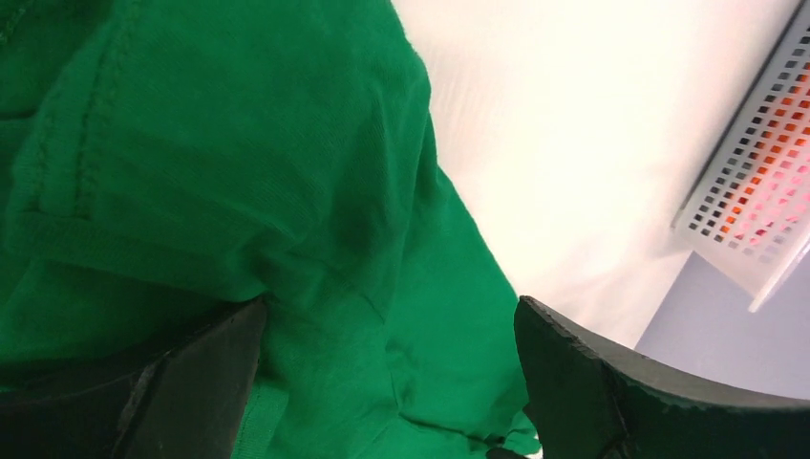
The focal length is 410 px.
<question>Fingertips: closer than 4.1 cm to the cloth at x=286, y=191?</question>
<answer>No</answer>
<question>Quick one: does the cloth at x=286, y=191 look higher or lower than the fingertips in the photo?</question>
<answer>Higher</answer>
